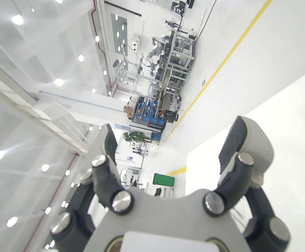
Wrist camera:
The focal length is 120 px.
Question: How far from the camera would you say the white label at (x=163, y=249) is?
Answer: 0.05m.

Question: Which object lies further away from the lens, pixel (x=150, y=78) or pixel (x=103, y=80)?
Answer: Pixel (x=103, y=80).

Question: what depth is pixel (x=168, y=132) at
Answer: 4.77m.

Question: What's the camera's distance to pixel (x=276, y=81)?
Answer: 0.89m.

